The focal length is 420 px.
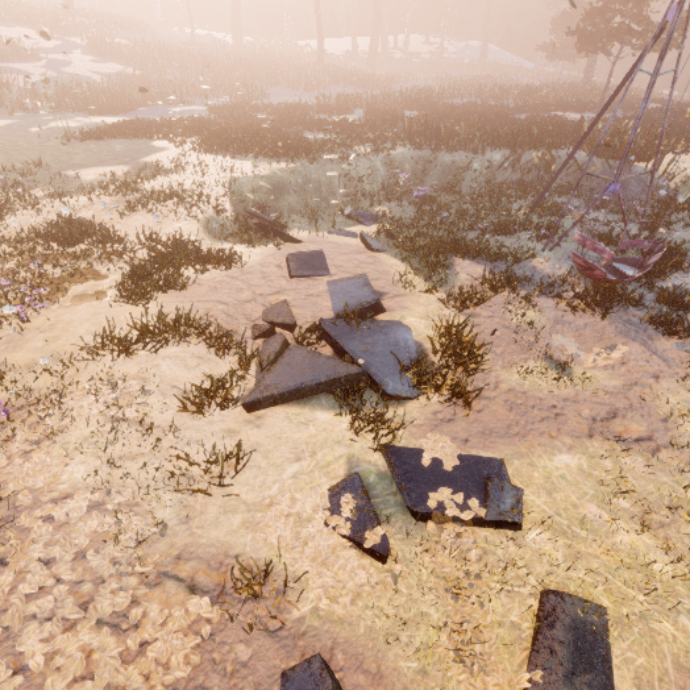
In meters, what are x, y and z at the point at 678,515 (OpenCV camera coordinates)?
(4.12, 2.11, 4.99)

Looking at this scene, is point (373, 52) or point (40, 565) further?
point (373, 52)

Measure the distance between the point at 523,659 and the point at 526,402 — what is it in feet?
12.5

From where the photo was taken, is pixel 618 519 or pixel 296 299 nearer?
pixel 618 519

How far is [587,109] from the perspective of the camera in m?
31.6

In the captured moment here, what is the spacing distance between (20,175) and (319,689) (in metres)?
19.3

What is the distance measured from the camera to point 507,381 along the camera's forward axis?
7.19 meters

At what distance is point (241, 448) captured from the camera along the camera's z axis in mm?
5915

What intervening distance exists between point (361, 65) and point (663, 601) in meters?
76.3

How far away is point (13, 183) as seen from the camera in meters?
14.8

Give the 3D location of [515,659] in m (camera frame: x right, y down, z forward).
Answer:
(1.60, 2.94, 3.74)

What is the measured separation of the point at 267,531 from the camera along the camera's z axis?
15.9ft

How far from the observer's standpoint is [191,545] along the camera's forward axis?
4.67 metres

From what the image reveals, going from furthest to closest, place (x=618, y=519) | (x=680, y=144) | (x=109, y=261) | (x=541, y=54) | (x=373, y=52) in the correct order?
(x=541, y=54) > (x=373, y=52) > (x=680, y=144) > (x=109, y=261) > (x=618, y=519)

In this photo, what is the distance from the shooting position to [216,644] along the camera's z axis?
3864mm

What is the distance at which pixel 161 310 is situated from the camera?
8.10m

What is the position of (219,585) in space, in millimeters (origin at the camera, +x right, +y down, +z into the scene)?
(-1323, 2542, 4324)

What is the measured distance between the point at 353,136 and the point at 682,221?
13865mm

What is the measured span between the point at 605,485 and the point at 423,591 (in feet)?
9.36

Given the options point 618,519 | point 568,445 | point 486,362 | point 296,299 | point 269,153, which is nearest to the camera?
point 618,519

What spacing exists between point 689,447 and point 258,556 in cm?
616

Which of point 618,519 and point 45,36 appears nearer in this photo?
point 618,519

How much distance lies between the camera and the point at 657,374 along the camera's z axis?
24.2 ft
